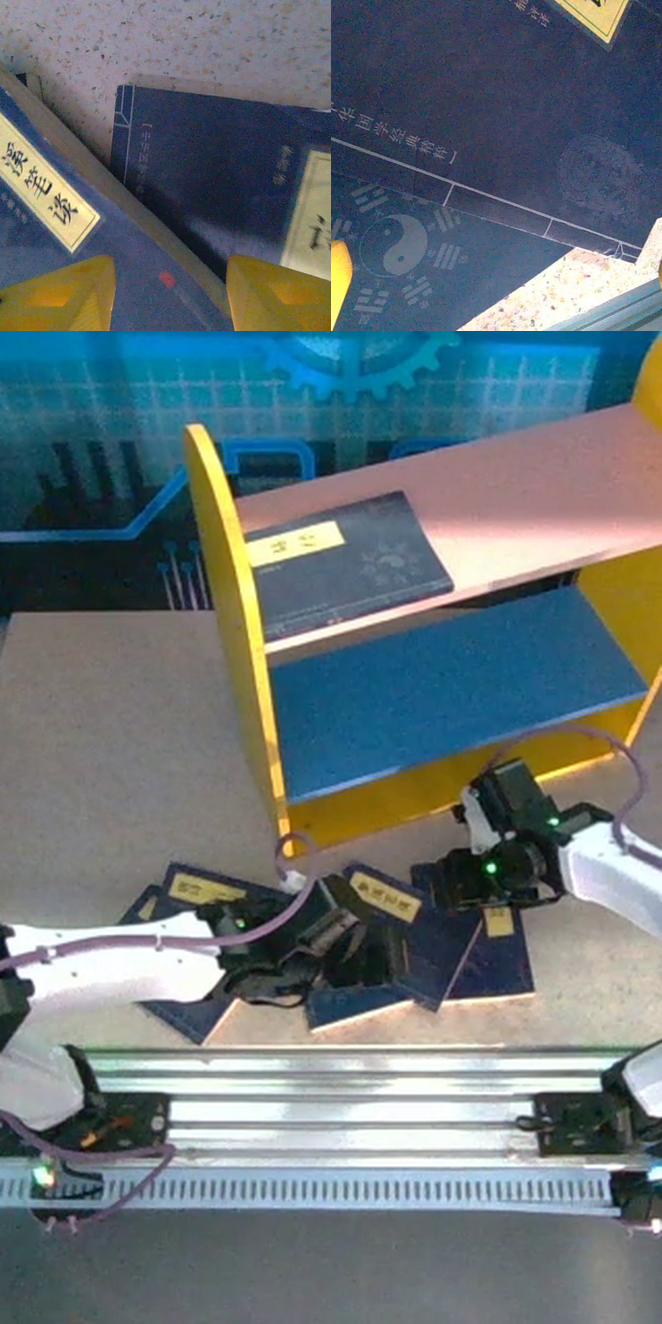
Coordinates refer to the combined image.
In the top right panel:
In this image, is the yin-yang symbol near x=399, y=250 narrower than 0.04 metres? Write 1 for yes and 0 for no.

1

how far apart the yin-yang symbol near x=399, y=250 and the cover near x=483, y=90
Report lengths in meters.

0.07 metres

